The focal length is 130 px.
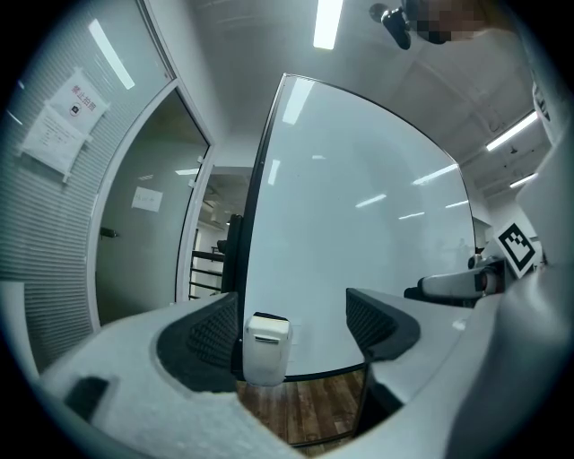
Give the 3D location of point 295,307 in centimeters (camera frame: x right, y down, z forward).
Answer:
(1.2, 14.0, 22.0)

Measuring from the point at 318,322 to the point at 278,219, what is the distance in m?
0.21

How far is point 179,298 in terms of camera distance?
3.722 ft

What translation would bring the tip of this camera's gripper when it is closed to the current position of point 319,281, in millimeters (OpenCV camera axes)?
(48, 45, 124)

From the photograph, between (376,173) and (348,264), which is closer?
(348,264)

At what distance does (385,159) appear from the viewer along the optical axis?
315mm

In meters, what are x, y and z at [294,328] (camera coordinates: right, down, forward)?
(0.010, 0.182, 0.212)

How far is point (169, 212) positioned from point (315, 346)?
152.8 centimetres

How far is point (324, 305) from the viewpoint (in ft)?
0.74

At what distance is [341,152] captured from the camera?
29.1 centimetres

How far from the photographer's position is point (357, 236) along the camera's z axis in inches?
10.21

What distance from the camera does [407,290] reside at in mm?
164

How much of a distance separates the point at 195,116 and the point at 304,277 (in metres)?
1.77

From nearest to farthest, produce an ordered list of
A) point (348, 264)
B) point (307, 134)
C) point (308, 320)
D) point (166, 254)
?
point (308, 320), point (348, 264), point (307, 134), point (166, 254)

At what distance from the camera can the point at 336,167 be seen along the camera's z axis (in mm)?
281

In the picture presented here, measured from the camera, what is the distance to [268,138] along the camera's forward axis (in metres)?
0.27

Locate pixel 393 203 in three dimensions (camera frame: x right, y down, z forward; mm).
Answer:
(264, -64, 291)

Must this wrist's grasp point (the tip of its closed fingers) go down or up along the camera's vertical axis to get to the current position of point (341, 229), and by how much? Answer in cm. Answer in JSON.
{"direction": "up", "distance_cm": 5.2}

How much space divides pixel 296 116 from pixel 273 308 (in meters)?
0.44

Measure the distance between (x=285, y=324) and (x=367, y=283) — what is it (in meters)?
0.19

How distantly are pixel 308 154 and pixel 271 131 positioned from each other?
10.4 cm

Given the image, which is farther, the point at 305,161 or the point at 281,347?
the point at 305,161

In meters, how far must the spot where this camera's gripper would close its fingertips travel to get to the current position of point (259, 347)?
0.12

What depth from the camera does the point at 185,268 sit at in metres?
1.22

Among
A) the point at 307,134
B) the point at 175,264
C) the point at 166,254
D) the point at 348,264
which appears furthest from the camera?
the point at 175,264

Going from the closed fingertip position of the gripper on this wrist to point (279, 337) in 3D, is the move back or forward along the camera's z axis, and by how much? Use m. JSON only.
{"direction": "forward", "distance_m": 0.034}

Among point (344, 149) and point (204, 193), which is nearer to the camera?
point (344, 149)
